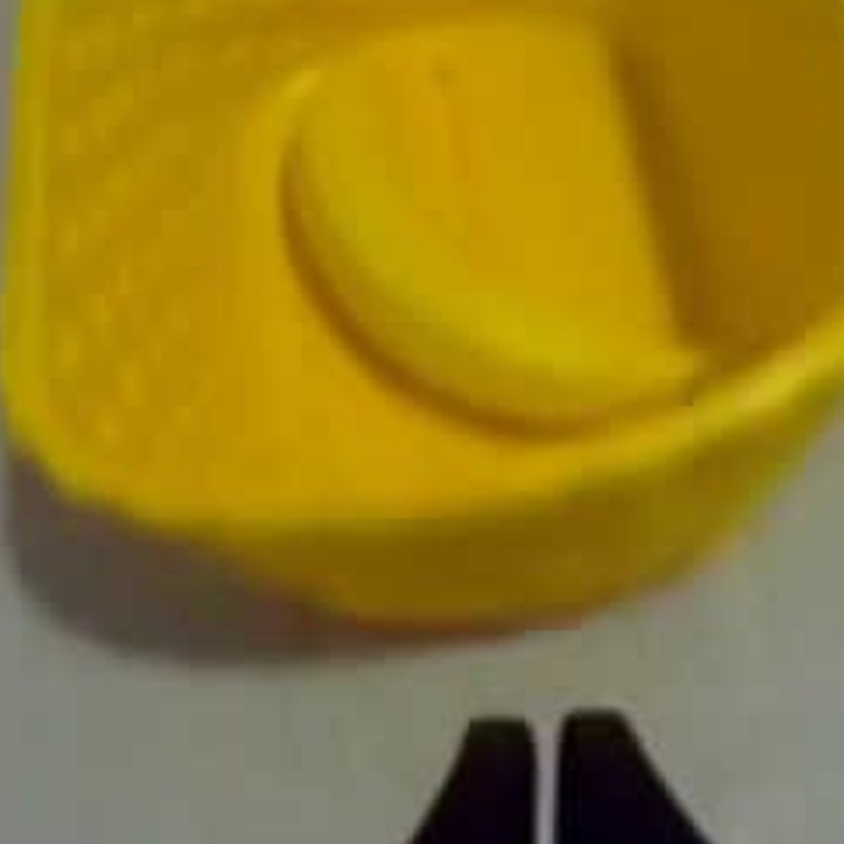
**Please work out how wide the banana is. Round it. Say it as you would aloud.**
ten centimetres

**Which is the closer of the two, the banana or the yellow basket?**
the yellow basket

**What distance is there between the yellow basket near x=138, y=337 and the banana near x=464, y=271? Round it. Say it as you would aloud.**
ten centimetres

